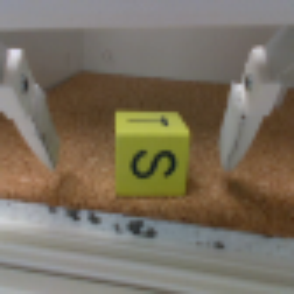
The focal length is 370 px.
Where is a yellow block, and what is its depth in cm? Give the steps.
Location: (152, 148)
Edge pixels: (117, 154), (187, 154)
Apparent size = 187 - 117 = 70 px
Real size: about 3.3 cm
Depth = focal length * real size / apparent size = 370 * 3.3 / 70 = 17.4 cm
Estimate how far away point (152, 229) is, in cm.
17.1
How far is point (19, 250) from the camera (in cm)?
16.1
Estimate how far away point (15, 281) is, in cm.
14.4
